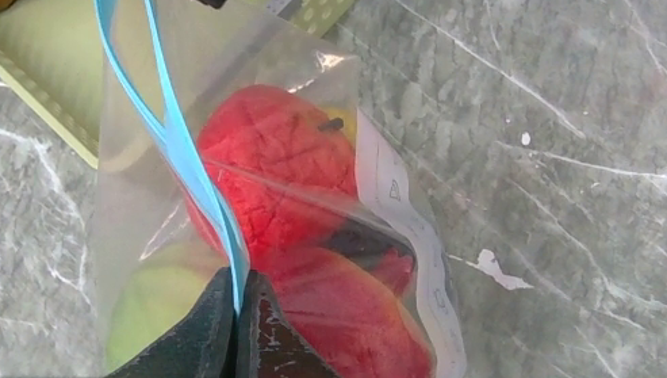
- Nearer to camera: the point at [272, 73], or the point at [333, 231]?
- The point at [333, 231].
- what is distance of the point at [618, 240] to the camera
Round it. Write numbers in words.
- Thirty-four centimetres.
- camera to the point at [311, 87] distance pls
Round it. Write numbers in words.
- Twenty-four centimetres.
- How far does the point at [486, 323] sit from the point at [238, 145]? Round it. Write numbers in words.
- Twenty centimetres.
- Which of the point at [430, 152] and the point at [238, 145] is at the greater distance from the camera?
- The point at [430, 152].
